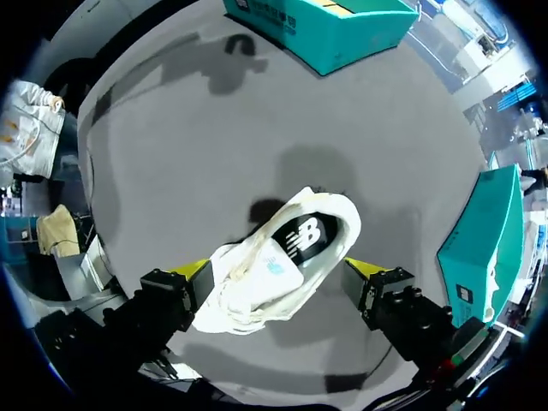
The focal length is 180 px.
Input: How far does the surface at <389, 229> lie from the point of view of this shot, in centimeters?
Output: approximately 25.7cm
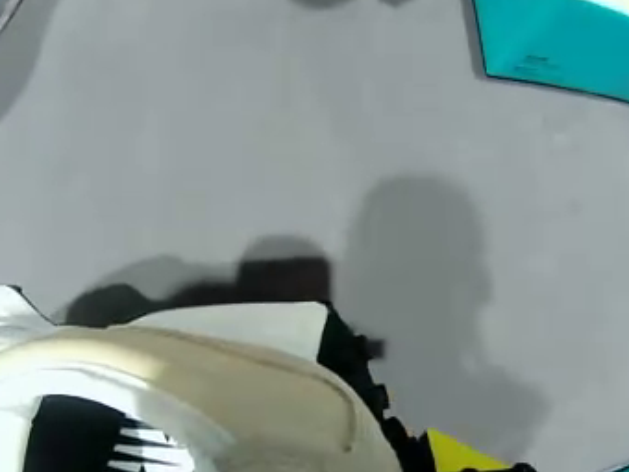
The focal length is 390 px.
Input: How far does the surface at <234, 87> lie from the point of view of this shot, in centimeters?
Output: approximately 31.4cm
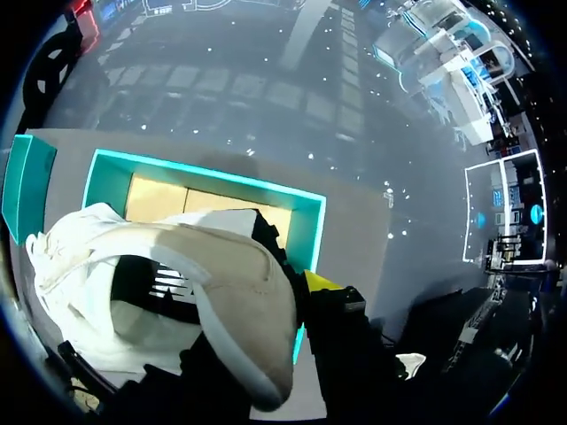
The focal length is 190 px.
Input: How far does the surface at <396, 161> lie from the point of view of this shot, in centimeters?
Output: approximately 49.8cm
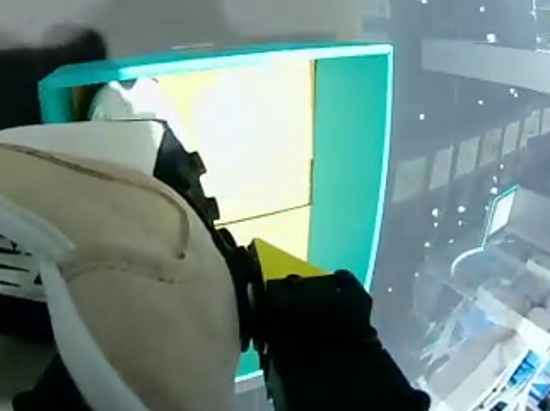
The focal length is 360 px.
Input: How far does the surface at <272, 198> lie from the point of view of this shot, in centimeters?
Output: approximately 47.4cm
